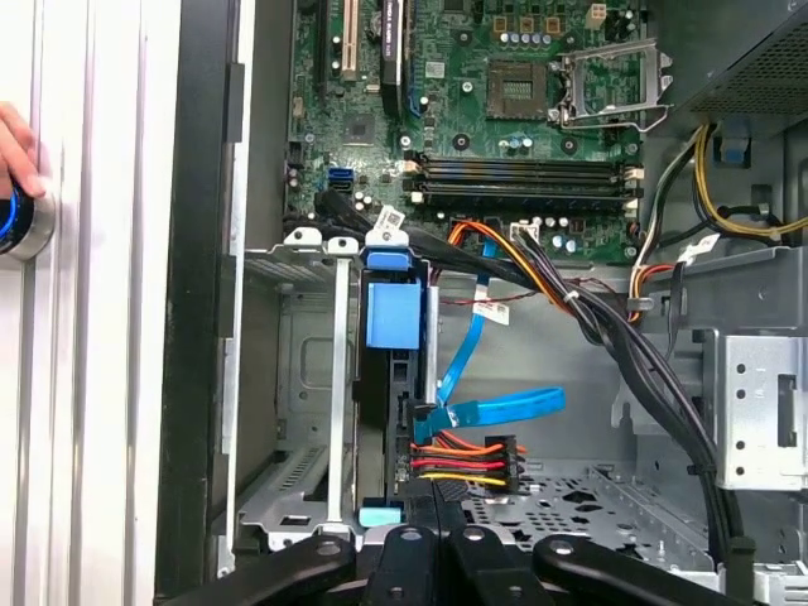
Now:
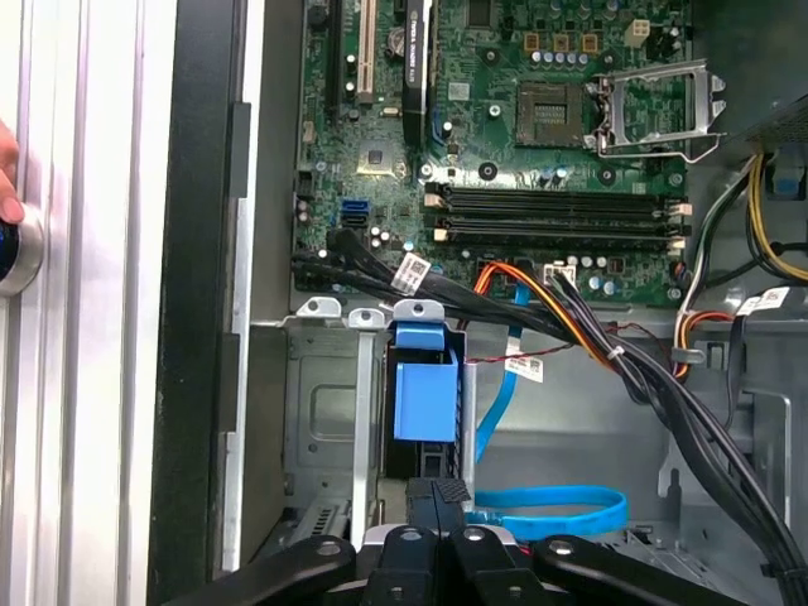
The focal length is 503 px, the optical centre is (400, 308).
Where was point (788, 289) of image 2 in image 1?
[718, 236]
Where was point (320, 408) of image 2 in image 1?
[309, 359]
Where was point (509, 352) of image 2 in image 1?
[477, 298]
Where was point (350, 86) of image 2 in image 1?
[335, 65]
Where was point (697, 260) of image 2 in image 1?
[651, 221]
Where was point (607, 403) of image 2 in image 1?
[572, 353]
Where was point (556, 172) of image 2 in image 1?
[523, 142]
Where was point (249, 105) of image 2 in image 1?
[243, 65]
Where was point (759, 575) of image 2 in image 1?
[697, 491]
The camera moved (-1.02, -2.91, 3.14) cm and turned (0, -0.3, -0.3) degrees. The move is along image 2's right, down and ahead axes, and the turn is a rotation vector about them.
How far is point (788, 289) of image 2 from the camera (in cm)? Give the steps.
Match in image 1: (718, 236)
Lens distortion: small
Corrected for the turn = (718, 236) rotated by (0, 0.3, 0.3) degrees = (722, 237)
Shift in x = 722 - 788 = -66 px
Pixels from centre = 722 - 400 = 322 px
Depth = (focal length · move right - pixels from centre · move ahead) / shift = (503 · (-1.02) - 322 · 3.14) / (-66) = (-513.06 - 1011.08) / (-66) = -1524.14 / (-66) = 23.1 cm
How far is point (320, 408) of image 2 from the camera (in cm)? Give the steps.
Match in image 1: (309, 359)
Lens distortion: small
Corrected for the turn = (309, 359) rotated by (0, 0.3, 0.3) degrees = (311, 358)
Shift in y = 358 - 408 = -50 px
Pixels from centre = 358 - 308 = 50 px
Depth = (focal length · move down - pixels from centre · move ahead) / shift = (503 · (-2.91) - 50 · 3.14) / (-50) = (-1463.73 - 157) / (-50) = -1620.73 / (-50) = 32.4 cm
